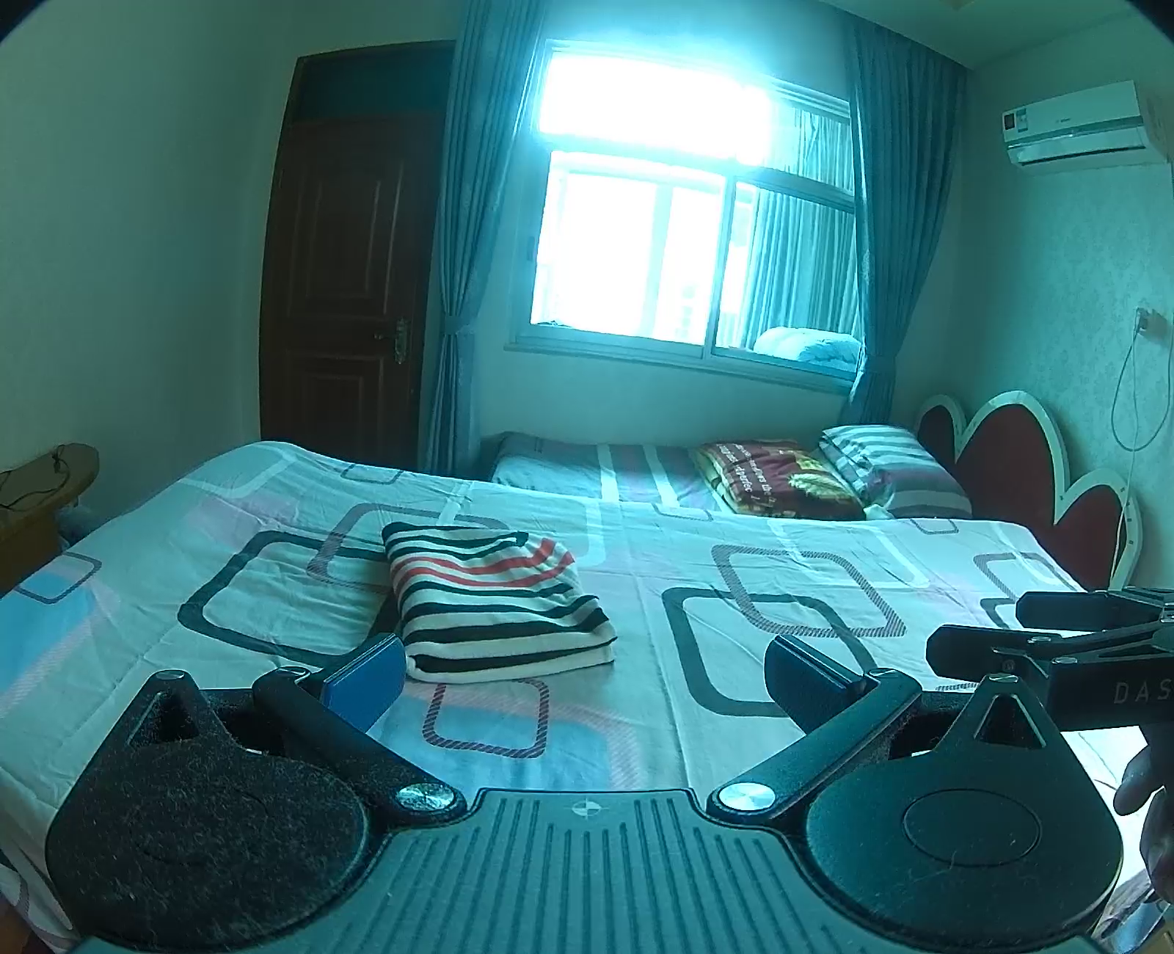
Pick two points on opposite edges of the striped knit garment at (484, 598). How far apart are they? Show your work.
Real size ~ 21.0 cm
Endpoints: (394, 605), (582, 591)
Size in the image = sqrt((582 - 394)**2 + (605 - 591)**2) = 189 px
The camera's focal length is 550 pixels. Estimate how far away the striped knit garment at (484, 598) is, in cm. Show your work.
Distance = focal length * real size / size in the image = 550 * 21.0 / 189 = 61.1 cm
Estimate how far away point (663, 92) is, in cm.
200.1
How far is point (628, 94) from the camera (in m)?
1.995
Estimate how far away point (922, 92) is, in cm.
175.3
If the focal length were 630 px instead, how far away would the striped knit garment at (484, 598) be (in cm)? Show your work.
Distance = focal length * real size / size in the image = 630 * 21.0 / 189 = 70.0 cm
